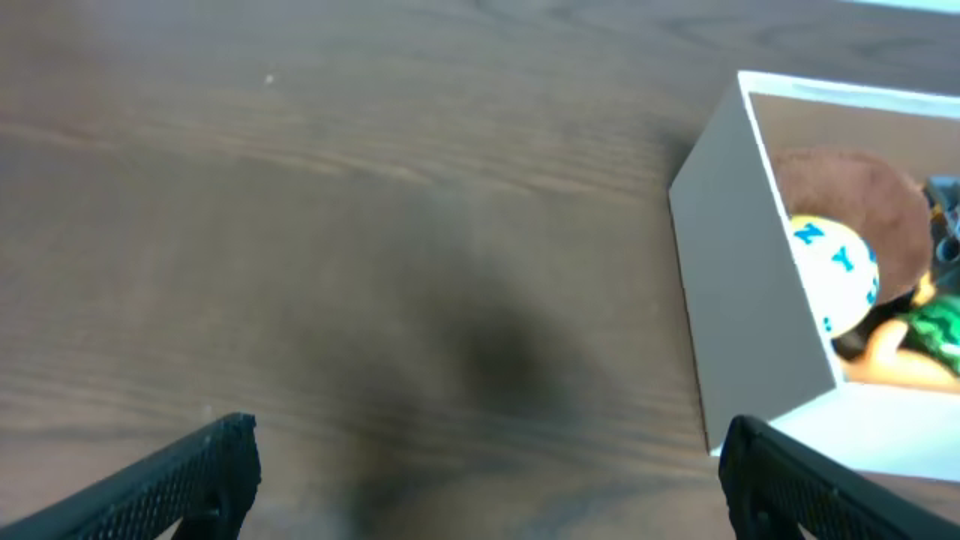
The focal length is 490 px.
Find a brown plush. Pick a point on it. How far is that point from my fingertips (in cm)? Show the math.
Where the fingertips would meet: pixel (478, 443), depth ≈ 9.5 cm
Brown plush: pixel (837, 185), depth ≈ 25.5 cm
Forward = object depth - fingertip depth = 25.5 - 9.5 = 16.0 cm
Right of the fingertips ≈ 18.8 cm
Down from the fingertips ≈ -7.9 cm
Total distance = sqrt(forward^2 + right^2 + down^2) = sqrt(16.0^2 + 18.8^2 + (-7.9)^2) = 25.9 cm
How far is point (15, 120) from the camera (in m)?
0.346
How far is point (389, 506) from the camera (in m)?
0.229
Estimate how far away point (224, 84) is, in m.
0.384
